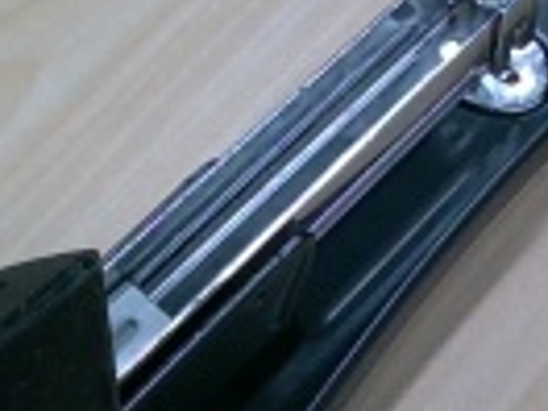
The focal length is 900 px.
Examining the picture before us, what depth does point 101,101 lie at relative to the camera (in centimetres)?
21.4

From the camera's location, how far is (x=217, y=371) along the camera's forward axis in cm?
15.2

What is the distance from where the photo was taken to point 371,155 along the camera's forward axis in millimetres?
154

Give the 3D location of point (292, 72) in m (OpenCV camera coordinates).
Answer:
(0.005, -0.030, 0.210)

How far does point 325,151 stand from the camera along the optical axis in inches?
6.01

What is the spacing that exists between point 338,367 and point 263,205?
0.118 ft

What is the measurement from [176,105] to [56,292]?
0.13m

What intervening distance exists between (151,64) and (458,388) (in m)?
0.10

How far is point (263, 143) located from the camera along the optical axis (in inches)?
6.10

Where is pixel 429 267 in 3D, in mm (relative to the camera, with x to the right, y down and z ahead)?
(30, 12, 171)

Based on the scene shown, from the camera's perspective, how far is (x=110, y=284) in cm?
14.7

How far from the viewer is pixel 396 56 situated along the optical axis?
157mm

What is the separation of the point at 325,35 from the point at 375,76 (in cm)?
6.0

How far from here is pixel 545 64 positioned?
0.598ft

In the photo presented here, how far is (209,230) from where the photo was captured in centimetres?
14.9

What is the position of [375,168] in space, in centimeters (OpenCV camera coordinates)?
(1.8, -0.6, 15.6)

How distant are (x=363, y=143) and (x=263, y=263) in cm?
2.6
